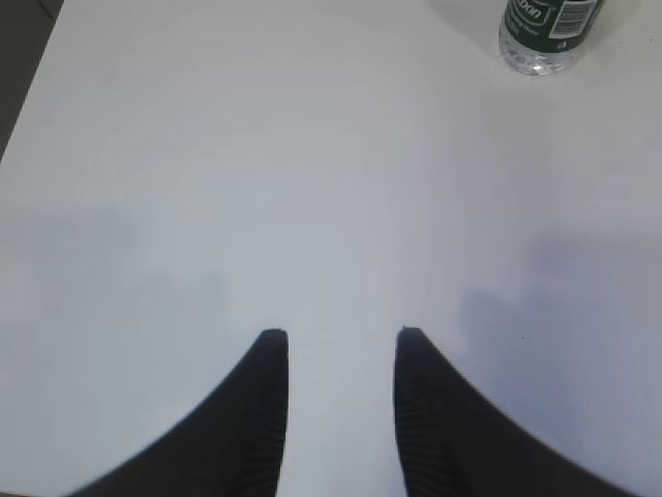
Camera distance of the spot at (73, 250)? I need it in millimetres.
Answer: 346 millimetres
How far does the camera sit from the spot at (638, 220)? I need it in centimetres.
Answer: 32.7 centimetres
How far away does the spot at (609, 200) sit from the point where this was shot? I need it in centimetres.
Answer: 33.3 centimetres
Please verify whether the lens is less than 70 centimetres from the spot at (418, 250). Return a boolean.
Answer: true
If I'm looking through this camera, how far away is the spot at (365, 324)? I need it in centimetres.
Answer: 31.4 centimetres
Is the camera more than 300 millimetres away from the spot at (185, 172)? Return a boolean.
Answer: true
